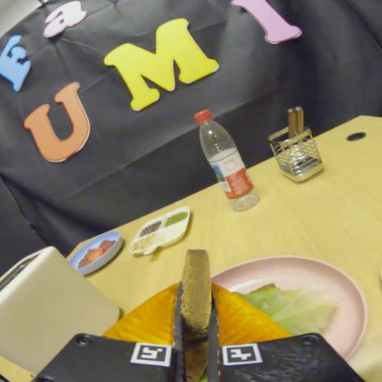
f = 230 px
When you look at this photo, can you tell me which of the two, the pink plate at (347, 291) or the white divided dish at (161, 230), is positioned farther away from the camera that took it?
white divided dish
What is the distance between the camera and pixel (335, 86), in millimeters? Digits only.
658
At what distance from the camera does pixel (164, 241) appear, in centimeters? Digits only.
46.8
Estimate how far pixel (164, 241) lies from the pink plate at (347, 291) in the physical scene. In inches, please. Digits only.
14.7
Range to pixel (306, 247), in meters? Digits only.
0.268
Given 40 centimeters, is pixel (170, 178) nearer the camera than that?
No.
